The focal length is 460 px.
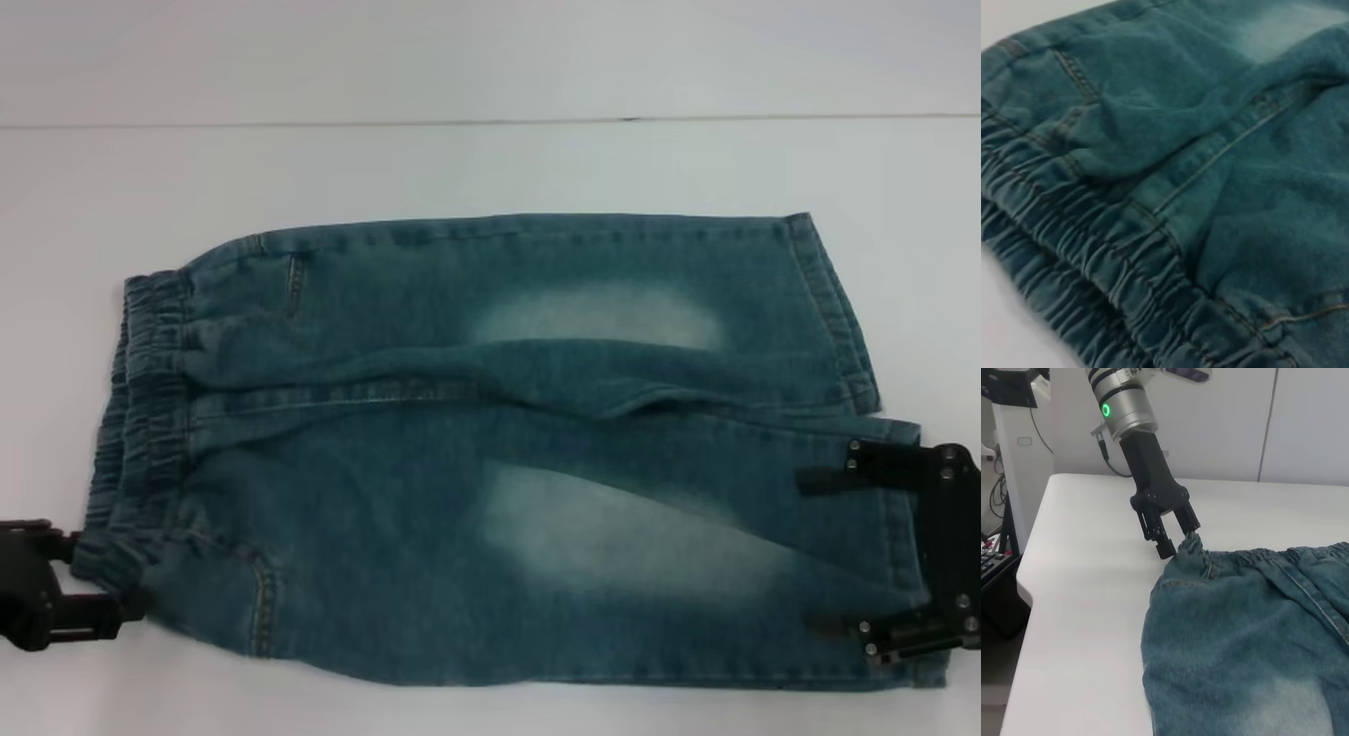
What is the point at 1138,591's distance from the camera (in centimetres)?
49.0

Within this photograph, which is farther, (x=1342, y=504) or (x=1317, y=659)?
(x=1342, y=504)

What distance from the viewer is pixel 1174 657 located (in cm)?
39.6

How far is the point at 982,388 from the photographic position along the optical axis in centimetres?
142.1

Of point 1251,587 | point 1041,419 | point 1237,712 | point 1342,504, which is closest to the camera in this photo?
point 1237,712

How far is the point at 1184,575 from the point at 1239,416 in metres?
0.427

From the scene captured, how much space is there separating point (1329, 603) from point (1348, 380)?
51.3 cm

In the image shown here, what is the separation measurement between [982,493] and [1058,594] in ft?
7.639

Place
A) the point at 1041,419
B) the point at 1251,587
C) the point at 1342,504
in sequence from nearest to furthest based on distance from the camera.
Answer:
the point at 1251,587
the point at 1342,504
the point at 1041,419

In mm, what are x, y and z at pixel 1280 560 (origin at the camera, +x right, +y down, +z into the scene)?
(134, 10, 534)

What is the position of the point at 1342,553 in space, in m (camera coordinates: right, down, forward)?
(0.217, 0.001, 0.565)

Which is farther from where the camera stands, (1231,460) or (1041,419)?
(1041,419)

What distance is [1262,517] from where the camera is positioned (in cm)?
71.2

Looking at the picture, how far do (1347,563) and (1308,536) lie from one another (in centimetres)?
12.7

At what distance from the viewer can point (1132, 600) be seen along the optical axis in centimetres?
47.4

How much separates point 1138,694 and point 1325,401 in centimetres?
67.1

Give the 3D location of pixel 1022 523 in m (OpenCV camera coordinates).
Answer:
(-0.501, -0.099, 1.663)

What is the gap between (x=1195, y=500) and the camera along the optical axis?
767 mm

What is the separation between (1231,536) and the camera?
640mm

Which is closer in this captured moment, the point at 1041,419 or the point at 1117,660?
the point at 1117,660

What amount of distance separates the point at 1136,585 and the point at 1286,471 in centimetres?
50.2

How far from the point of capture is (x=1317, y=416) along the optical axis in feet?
2.740

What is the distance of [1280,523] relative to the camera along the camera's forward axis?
69.7 centimetres
